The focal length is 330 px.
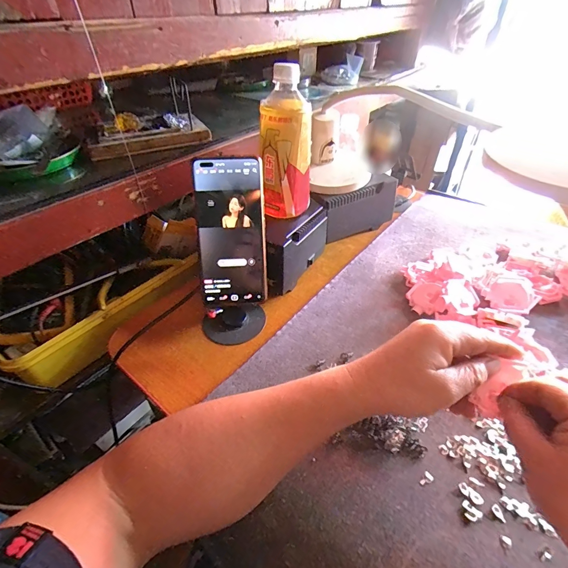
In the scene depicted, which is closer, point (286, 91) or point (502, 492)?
point (502, 492)

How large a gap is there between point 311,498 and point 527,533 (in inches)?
6.74

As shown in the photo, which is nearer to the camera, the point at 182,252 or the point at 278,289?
the point at 278,289

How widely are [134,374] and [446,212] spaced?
60.8cm

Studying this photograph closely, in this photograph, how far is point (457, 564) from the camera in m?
0.248

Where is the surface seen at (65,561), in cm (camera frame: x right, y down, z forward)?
(-13.5, 17.1, 20.5)

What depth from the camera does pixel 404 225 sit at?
61.9 cm

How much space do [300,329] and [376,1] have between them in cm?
64.8

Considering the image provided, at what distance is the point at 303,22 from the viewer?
0.518m

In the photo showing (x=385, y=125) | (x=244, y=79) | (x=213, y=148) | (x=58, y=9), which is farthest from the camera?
(x=385, y=125)

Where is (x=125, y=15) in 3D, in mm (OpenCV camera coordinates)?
(-164, -279, 345)

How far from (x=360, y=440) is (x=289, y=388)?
0.328 feet

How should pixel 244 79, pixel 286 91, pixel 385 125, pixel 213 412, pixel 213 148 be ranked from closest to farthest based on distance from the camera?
pixel 213 412, pixel 286 91, pixel 213 148, pixel 244 79, pixel 385 125

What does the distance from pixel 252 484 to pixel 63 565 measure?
123 millimetres

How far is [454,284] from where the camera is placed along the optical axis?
1.414 feet

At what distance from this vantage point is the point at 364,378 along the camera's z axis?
0.864ft

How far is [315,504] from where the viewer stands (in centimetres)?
27.8

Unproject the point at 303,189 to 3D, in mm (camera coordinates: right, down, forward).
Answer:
(28, -134, 468)

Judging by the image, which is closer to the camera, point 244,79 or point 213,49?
point 213,49

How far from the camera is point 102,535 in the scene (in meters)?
0.224

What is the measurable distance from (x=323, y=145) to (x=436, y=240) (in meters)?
0.256

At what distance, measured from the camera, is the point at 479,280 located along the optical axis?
450 millimetres

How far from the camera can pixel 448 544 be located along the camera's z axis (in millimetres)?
257
